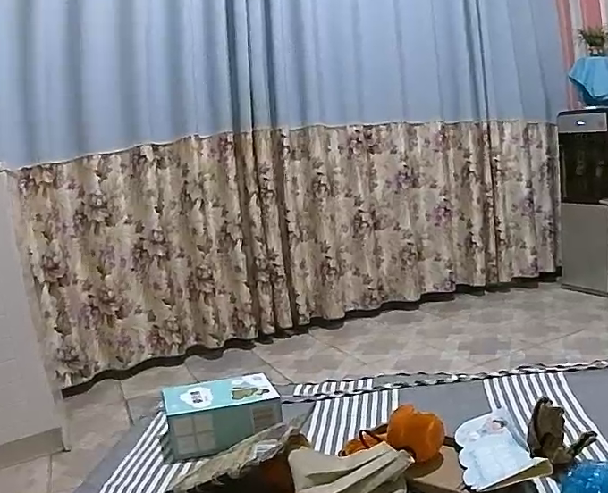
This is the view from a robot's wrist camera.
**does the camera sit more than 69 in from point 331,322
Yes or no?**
yes

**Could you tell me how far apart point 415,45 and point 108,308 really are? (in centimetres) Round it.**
193 cm

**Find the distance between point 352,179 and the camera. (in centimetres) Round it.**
265 cm

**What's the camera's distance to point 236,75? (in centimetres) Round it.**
239 cm

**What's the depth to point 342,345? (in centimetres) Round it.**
233 cm

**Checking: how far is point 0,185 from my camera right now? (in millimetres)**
1484 mm

